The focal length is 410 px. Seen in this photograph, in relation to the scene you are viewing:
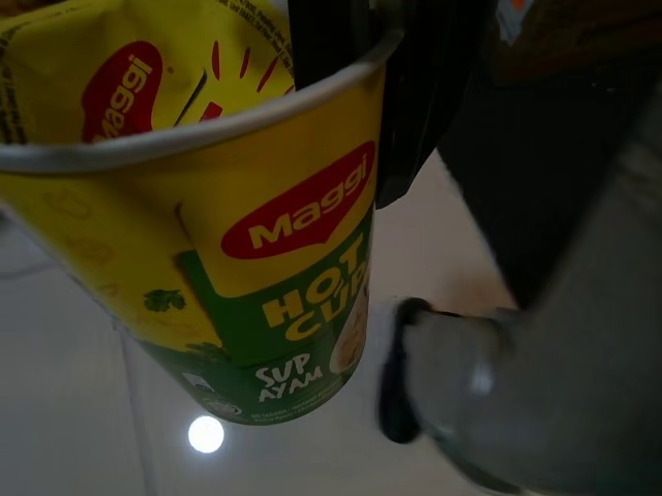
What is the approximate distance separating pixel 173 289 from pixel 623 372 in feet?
0.455

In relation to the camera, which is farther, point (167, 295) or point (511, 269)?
point (511, 269)

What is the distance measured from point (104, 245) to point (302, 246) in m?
0.038

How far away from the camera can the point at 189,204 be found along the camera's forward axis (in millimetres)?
69

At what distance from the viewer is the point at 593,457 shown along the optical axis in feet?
0.482

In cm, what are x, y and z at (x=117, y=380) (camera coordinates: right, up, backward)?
(-30.8, -18.0, -58.8)

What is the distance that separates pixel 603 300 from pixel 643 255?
0.069 ft

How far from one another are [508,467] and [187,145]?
21.4 centimetres

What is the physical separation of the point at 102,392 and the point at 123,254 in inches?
24.26

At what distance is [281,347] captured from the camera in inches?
3.35

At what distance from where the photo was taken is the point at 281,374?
9.5cm

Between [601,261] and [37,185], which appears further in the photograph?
[601,261]

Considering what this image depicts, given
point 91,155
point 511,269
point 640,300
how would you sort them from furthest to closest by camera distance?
point 511,269, point 640,300, point 91,155

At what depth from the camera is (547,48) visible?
26.49 inches

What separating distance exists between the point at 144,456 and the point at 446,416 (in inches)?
18.59

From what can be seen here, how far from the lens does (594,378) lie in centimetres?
14.2

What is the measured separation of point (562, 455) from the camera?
0.526 ft

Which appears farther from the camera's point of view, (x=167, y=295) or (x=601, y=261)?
(x=601, y=261)

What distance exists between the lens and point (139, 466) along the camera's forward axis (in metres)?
0.552

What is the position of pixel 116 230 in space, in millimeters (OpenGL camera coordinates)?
(-39, 5, -75)

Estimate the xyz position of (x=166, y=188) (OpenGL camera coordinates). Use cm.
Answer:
(-2.7, 1.1, -6.6)

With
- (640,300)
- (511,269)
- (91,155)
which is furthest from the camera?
(511,269)

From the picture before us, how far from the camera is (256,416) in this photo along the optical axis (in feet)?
0.377
